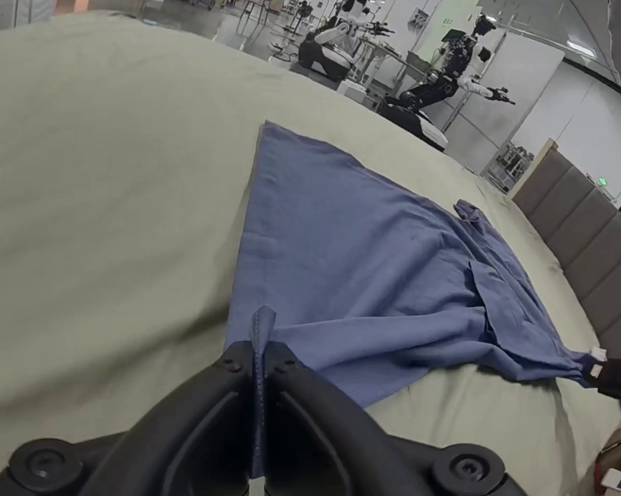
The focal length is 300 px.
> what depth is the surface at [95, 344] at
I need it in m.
0.137 m
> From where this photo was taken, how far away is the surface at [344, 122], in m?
0.688 m
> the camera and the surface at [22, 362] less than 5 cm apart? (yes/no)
no
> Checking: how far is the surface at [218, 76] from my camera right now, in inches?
20.9 in
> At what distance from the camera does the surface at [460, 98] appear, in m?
3.153 m
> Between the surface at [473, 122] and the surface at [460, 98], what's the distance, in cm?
48.6 cm
